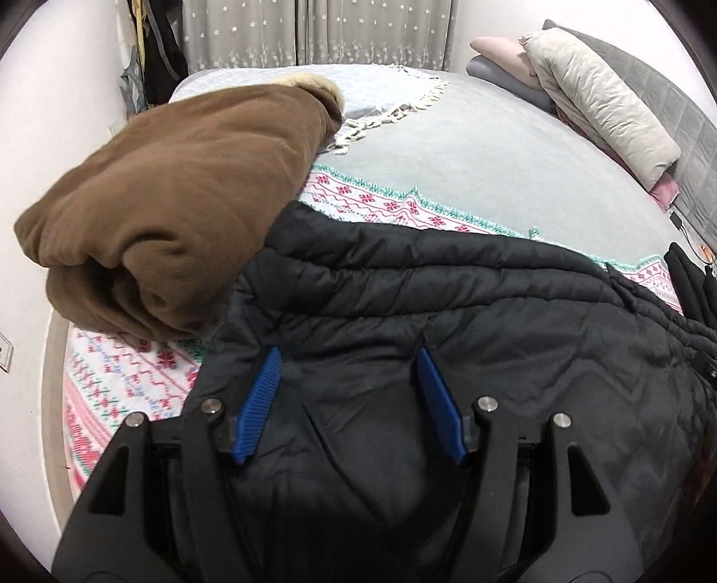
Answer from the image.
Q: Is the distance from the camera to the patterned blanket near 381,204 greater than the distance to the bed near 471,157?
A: no
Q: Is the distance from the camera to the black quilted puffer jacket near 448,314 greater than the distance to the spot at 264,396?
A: yes
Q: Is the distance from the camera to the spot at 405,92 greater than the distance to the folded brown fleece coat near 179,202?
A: yes
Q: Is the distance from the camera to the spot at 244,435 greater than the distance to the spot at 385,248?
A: no
